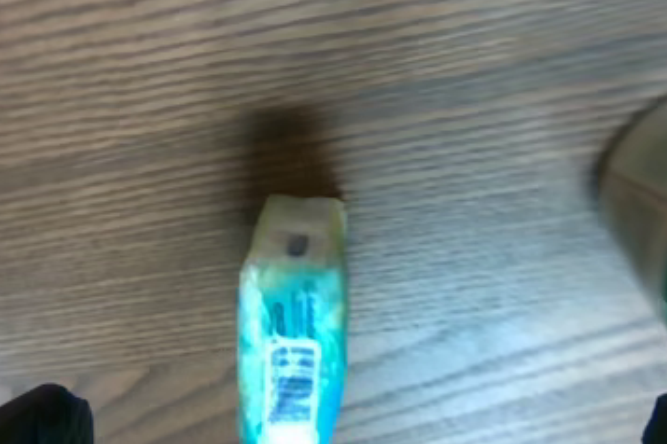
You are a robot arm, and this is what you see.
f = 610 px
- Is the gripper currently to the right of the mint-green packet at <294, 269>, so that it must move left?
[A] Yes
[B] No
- A
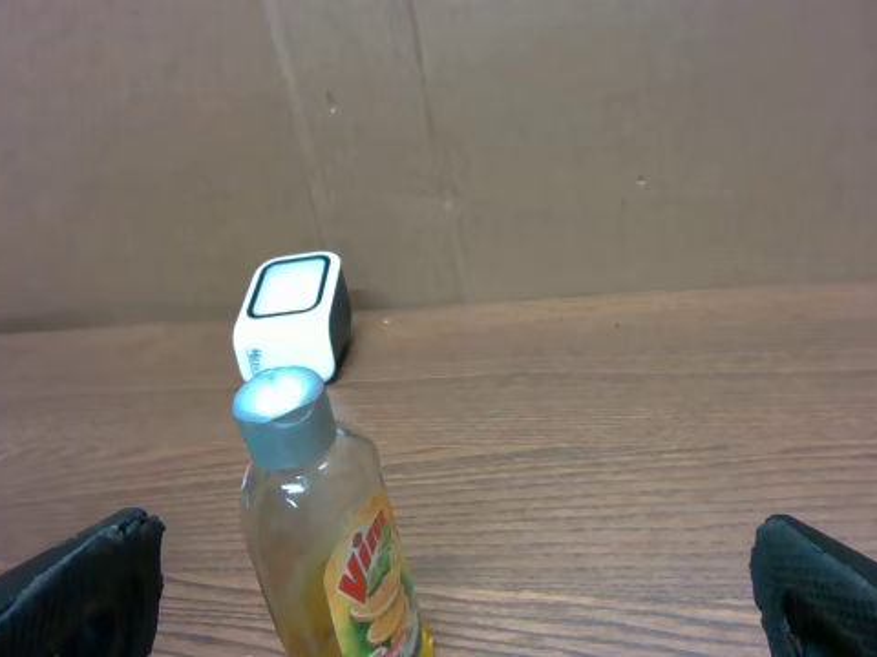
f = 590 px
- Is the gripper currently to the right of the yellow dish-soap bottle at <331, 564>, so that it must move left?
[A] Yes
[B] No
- A
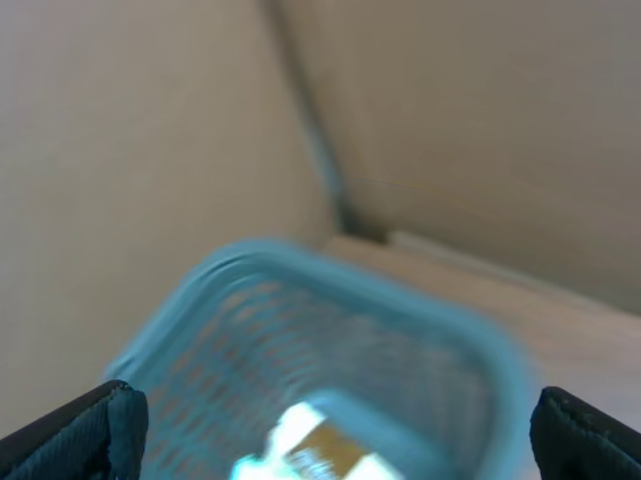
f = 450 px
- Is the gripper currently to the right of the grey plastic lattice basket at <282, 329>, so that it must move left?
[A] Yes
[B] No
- A
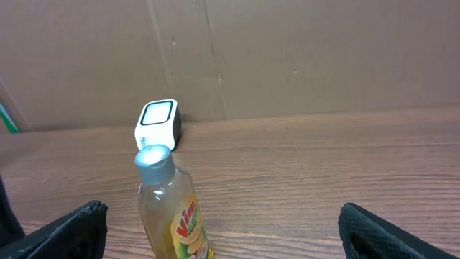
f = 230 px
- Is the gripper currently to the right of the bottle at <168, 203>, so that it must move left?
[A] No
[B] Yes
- B
